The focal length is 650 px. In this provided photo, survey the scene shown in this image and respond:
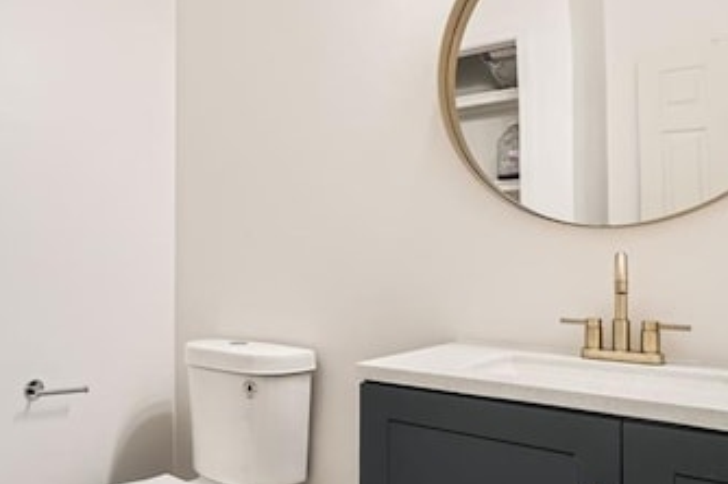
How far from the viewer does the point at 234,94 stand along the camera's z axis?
2.11m

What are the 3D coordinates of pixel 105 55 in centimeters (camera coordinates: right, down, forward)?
(-84, -60, 201)

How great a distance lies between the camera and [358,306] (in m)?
1.83

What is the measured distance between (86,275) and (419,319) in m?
1.03

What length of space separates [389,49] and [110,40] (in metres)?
0.92

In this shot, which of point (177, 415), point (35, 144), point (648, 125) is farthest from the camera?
point (177, 415)

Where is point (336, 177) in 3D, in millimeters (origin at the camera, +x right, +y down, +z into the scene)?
(-89, -184, 1890)

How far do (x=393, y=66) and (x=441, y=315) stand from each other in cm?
68

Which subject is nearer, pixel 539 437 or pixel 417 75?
pixel 539 437

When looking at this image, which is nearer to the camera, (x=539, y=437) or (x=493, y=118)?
(x=539, y=437)

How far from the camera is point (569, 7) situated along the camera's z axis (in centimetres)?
160

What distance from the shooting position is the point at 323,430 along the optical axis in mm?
1875

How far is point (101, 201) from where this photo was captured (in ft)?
6.50

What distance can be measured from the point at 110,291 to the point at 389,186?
96 cm

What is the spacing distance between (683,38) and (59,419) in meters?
1.86

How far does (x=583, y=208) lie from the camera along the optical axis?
60.7 inches

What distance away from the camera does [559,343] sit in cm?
155

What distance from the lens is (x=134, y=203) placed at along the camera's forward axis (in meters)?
2.09

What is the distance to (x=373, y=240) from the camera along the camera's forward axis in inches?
71.7

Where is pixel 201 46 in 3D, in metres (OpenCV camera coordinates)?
(-0.57, -0.67, 2.20)

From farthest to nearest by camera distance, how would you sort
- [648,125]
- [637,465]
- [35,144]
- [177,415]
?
1. [177,415]
2. [35,144]
3. [648,125]
4. [637,465]

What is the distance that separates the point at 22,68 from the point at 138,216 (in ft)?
1.92

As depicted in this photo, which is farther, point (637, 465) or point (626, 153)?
point (626, 153)
